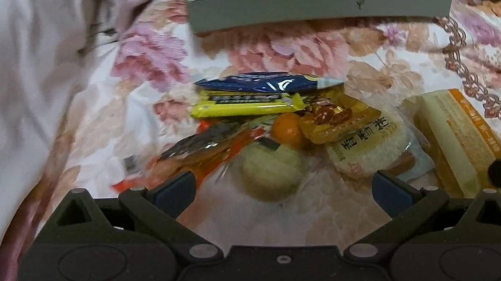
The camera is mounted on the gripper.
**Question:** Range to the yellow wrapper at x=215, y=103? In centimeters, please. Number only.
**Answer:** 26.5

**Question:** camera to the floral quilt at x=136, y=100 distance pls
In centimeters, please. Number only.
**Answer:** 26.5

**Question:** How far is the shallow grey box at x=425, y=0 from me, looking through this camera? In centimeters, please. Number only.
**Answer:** 30.1

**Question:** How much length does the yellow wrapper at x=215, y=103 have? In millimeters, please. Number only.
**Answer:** 107

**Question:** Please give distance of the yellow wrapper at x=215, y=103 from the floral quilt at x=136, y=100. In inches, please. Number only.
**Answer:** 3.6

